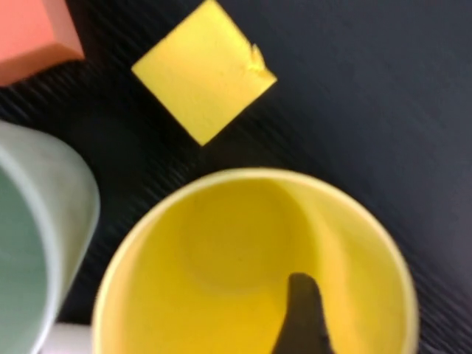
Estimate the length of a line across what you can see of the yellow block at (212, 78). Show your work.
True size ≈ 4.2 cm
Endpoints: (170, 32), (241, 110)
Size in pixels = √((241 - 170)² + (110 - 32)²) = 105 px
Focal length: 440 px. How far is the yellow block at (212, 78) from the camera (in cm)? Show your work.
Depth = focal length × true size / size in pixels = 440 × 4.2 / 105 = 17.6 cm
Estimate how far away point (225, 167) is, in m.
0.195
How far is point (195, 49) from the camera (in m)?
0.182
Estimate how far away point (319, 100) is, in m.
0.194
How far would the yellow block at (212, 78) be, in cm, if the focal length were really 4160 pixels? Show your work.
Depth = focal length × true size / size in pixels = 4160 × 4.2 / 105 = 166.4 cm
